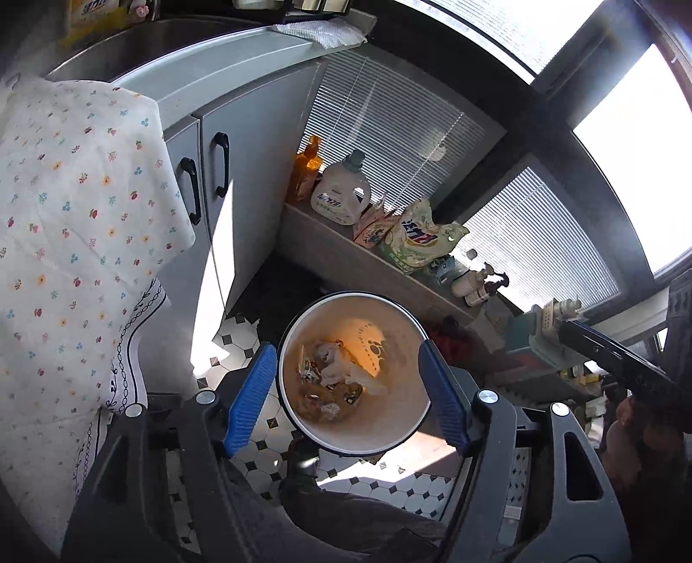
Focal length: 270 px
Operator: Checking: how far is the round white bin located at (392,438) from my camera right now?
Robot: 33.5 cm
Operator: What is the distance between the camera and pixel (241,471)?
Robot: 72.9 cm
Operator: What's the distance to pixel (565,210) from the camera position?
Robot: 54.4 cm
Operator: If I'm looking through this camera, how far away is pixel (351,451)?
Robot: 29.8 cm
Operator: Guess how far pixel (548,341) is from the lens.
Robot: 78.0 cm
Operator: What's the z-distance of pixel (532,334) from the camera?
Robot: 78.0 cm
